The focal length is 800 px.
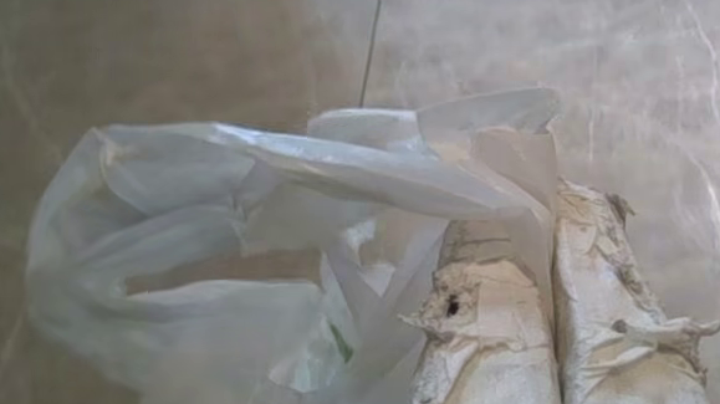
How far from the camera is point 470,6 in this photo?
97.9 cm

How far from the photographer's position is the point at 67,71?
40.66 inches

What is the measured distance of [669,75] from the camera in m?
0.87

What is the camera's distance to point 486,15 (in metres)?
0.97

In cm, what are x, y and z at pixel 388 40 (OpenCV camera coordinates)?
(3.7, -19.0, 97.1)

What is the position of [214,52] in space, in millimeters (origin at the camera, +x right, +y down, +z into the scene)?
(-170, -177, 1008)

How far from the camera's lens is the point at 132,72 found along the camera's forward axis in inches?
39.86

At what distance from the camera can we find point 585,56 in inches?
35.77

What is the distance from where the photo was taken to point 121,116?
38.49 inches

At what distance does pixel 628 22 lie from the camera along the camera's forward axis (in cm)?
92.3

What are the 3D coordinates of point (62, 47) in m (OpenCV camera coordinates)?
(-0.360, -0.187, 1.056)

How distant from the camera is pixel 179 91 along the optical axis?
985mm
